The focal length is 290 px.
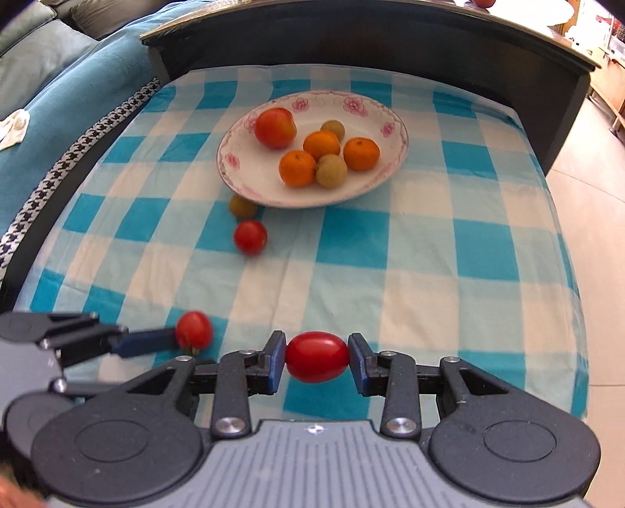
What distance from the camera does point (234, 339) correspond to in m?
0.20

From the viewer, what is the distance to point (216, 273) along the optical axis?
0.23 meters

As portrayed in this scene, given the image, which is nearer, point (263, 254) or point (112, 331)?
point (112, 331)

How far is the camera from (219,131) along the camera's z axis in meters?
0.33

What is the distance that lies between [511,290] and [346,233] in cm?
14.3

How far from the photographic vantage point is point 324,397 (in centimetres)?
17.8

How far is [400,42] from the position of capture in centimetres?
26.2

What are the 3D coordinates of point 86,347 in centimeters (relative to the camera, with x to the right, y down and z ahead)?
(-14.1, 4.7, 13.5)

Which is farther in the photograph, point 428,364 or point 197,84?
point 197,84

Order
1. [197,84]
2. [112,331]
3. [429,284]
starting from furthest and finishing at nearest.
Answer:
[197,84], [429,284], [112,331]

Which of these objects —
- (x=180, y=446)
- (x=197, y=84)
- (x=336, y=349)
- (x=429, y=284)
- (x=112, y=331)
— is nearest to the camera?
(x=180, y=446)

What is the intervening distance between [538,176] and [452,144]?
10.5 cm

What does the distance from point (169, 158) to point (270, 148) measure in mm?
139

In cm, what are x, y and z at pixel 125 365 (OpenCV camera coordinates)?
(-15.8, 7.9, 19.7)

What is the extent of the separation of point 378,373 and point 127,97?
0.53 m

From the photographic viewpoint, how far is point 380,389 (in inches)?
3.72

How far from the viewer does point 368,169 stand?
249 millimetres

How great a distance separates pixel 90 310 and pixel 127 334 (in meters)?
0.12

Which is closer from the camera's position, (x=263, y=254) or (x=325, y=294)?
(x=325, y=294)

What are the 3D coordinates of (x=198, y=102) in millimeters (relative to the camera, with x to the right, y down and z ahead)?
(-176, -256, 361)

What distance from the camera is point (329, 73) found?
325mm

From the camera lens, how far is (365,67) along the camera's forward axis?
0.31 metres

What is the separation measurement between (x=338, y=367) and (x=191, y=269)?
16.6cm
